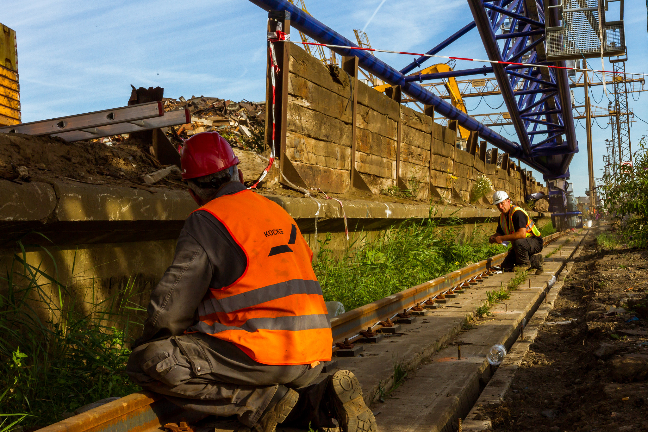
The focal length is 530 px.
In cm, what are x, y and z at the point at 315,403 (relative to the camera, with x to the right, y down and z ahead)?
(-4, 91, 257)

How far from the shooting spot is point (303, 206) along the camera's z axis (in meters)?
5.71

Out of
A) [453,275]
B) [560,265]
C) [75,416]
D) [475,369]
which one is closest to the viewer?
[75,416]

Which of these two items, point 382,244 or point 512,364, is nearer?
point 512,364

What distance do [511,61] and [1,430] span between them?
18.3 metres

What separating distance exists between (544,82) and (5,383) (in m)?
19.6

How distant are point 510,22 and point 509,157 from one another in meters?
5.54

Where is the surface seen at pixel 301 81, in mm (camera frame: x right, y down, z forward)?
(-286, -1727, 6758)

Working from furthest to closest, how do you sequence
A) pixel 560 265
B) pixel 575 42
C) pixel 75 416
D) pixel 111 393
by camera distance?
pixel 575 42 → pixel 560 265 → pixel 111 393 → pixel 75 416

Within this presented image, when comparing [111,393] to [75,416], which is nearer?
[75,416]

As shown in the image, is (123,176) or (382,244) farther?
(382,244)

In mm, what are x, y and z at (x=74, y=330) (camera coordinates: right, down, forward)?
(-1556, 715, 3283)

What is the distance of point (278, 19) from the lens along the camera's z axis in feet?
21.0

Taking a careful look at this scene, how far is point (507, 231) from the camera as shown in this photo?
30.9 feet

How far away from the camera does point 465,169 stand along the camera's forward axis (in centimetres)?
1491

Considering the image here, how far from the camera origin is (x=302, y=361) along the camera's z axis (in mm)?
2484

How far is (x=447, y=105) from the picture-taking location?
1936cm

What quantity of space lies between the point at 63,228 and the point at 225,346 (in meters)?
1.65

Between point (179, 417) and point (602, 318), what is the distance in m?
4.18

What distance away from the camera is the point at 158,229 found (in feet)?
13.8

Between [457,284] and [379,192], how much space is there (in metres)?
2.40

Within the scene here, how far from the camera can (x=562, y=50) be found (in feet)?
42.4

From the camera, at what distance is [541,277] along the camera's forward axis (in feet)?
28.3
